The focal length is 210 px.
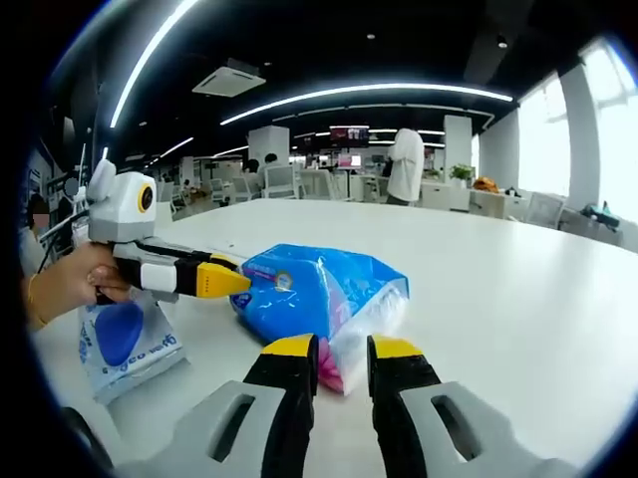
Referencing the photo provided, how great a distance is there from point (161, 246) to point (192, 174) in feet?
18.510

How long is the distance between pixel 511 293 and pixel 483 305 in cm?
6.6

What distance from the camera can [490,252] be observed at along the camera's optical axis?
1.137 ft

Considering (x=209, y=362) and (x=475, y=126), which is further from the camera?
(x=475, y=126)

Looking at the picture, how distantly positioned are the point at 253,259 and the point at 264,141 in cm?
489.3

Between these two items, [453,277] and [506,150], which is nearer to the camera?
[453,277]

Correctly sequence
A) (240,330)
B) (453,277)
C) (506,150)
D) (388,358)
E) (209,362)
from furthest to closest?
1. (506,150)
2. (453,277)
3. (240,330)
4. (209,362)
5. (388,358)

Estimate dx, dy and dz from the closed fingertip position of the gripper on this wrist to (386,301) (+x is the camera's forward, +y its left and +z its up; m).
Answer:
(0.029, -0.026, 0.010)

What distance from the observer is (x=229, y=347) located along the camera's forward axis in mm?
149

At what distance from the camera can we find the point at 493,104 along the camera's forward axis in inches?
107.21

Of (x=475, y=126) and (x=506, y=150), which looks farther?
(x=475, y=126)

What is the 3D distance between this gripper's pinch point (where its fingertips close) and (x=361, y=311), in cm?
1.3

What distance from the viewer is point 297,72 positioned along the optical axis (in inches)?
102.70

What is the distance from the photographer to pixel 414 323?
0.605 feet

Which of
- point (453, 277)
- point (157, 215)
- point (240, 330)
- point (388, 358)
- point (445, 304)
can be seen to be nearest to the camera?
point (388, 358)

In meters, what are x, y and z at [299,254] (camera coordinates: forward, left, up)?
(0.173, 0.031, -0.010)

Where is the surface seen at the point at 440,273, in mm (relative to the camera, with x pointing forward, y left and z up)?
(278, -147, -44)

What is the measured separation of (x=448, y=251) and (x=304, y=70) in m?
3.659

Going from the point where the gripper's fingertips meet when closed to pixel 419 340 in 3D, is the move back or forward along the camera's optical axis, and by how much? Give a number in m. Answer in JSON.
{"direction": "forward", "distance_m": 0.034}

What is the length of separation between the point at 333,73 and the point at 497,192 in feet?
10.416

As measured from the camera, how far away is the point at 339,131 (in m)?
2.861

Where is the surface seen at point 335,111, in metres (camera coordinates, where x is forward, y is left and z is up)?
(4.236, 0.052, 3.039)

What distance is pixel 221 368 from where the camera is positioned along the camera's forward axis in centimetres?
12.5

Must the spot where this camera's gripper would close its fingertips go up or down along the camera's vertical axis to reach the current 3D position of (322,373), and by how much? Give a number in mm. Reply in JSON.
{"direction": "down", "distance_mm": 26}

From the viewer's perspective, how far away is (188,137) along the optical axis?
12.796 feet

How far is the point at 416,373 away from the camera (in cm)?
6.3

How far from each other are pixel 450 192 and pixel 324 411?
285.5 centimetres
